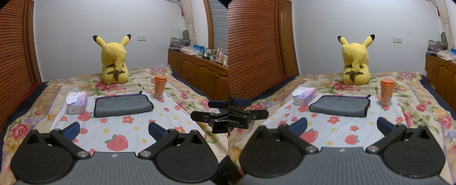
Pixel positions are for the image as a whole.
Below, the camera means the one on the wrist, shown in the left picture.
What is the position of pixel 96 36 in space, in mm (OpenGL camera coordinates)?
(-180, 597, -877)

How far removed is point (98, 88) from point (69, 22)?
1458mm

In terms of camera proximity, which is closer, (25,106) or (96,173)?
(96,173)

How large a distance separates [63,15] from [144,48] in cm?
162.5

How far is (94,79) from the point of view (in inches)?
40.96

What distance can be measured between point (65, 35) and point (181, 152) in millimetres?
2003

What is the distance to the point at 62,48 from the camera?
154.9 cm

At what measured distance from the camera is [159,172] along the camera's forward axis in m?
0.041

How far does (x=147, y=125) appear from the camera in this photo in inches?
17.39

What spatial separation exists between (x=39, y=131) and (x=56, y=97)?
0.361 meters

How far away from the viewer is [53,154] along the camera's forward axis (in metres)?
0.052

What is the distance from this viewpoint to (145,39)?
169.8cm

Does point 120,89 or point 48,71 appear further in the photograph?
point 48,71

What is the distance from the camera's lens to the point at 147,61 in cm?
191.8

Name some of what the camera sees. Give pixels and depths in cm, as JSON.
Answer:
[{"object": "grey towel", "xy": [123, 105], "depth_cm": 56.1}, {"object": "orange cup", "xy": [160, 87], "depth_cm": 59.7}, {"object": "white flowered sheet", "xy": [128, 131], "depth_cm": 41.6}, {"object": "yellow plush toy", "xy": [115, 64], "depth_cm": 84.9}, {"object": "tissue box", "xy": [77, 103], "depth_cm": 51.1}]

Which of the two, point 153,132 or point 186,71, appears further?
point 186,71

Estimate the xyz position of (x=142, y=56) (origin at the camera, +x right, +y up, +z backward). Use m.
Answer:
(0.526, 0.797, -1.860)

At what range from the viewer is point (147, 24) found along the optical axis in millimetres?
1549
